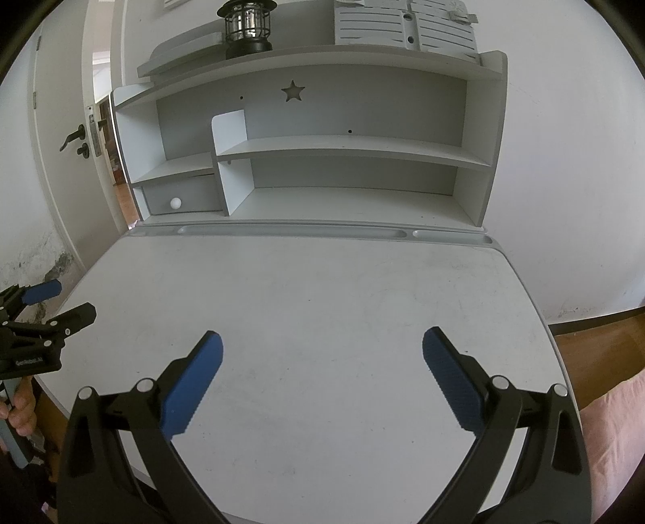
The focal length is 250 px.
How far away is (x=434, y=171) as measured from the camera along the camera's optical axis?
475 mm

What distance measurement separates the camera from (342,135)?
45.1cm

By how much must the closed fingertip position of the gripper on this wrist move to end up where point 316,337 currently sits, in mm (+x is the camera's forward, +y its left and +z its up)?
(106, 9, -36)

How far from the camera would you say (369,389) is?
0.190 meters

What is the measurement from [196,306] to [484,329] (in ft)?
1.100

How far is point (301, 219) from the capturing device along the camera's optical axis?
0.420m

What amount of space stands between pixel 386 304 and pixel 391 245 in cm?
11.6

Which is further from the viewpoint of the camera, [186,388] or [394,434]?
[394,434]

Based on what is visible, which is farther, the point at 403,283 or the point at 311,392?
the point at 403,283

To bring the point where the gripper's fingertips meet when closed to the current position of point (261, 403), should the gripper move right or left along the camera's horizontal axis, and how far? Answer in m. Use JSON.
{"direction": "left", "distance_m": 0.054}

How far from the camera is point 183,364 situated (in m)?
0.072

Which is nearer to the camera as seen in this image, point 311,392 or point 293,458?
point 293,458

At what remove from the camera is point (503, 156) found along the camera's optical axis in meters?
0.444

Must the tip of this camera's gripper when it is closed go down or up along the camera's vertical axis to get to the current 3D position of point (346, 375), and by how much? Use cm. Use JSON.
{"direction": "down", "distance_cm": 6.2}

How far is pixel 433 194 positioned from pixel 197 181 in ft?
1.635

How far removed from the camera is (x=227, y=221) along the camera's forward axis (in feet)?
1.388

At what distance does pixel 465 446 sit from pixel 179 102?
0.745m

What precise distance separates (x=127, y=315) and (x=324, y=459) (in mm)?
295

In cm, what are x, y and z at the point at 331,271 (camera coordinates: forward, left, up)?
(31.2, -0.9, -1.0)

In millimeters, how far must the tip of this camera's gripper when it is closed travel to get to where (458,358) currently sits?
73

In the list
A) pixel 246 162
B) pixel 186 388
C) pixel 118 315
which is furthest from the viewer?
pixel 246 162

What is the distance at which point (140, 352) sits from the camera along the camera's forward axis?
0.209m

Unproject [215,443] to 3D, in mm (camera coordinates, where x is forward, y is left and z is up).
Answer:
(147, 89, -146)

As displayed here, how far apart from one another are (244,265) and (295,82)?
36.8cm

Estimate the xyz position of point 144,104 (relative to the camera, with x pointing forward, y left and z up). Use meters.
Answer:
(0.366, 0.418, 0.370)

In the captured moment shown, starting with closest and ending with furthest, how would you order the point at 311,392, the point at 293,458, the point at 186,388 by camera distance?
the point at 186,388 < the point at 293,458 < the point at 311,392

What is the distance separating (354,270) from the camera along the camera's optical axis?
0.312 m
